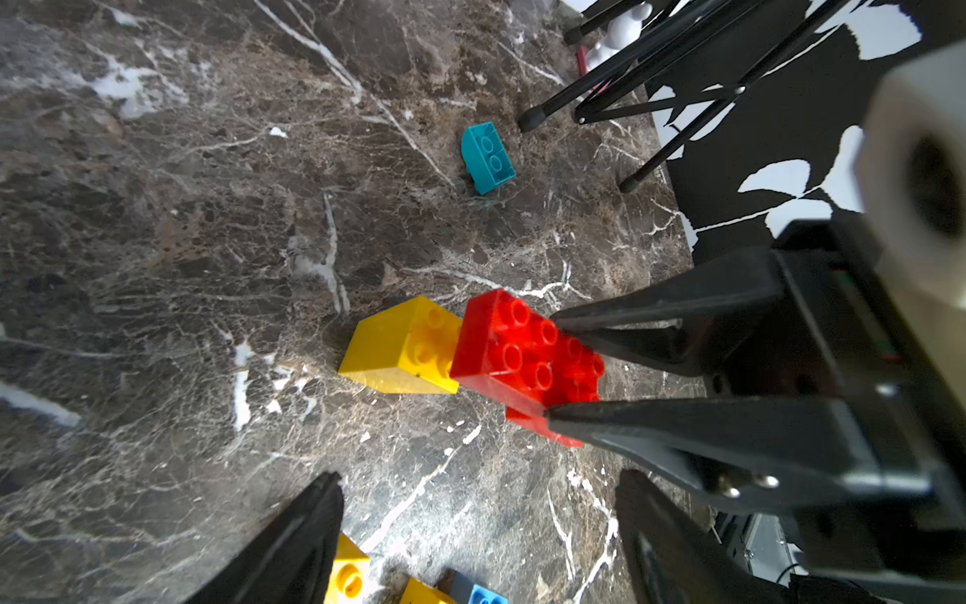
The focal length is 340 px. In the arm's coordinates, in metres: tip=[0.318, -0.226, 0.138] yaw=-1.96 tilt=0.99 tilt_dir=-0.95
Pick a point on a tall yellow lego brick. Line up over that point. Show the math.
Tall yellow lego brick: pixel (400, 351)
Where the gripper would land: (335, 450)
Gap right in the image: about -0.003 m
Gap up in the image: about 0.041 m
Image right, in the arm's axes = (cos(yaw), sin(yaw)) = (cos(-1.96), sin(-1.96)) = (-0.379, -0.925)
Image up, in the arm's axes = (-sin(yaw), cos(yaw)) = (0.925, -0.379)
Move = gap right * image right + gap up * image up = -0.003 * (-0.379, -0.925) + 0.041 * (0.925, -0.379) = (0.039, -0.013) m
Target = tip + move = (0.318, -0.226) + (0.039, -0.013) = (0.357, -0.239) m
Length of the move = sqrt(0.039^2 + (-0.013)^2) = 0.041 m
Lined up before the move (within 0.02 m)? 0.041 >= 0.02, so no
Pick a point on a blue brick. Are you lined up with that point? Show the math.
Blue brick: pixel (484, 154)
Where the gripper would land: (335, 450)
Gap right in the image: about 0.088 m
Gap up in the image: about 0.210 m
Image right, in the arm's axes = (cos(yaw), sin(yaw)) = (cos(-1.96), sin(-1.96)) = (-0.379, -0.925)
Image up, in the arm's axes = (-sin(yaw), cos(yaw)) = (0.925, -0.379)
Move = gap right * image right + gap up * image up = 0.088 * (-0.379, -0.925) + 0.210 * (0.925, -0.379) = (0.161, -0.161) m
Target = tip + move = (0.318, -0.226) + (0.161, -0.161) = (0.479, -0.387) m
Length of the move = sqrt(0.161^2 + (-0.161)^2) = 0.228 m
Lined up (within 0.02 m)? 0.228 >= 0.02, so no
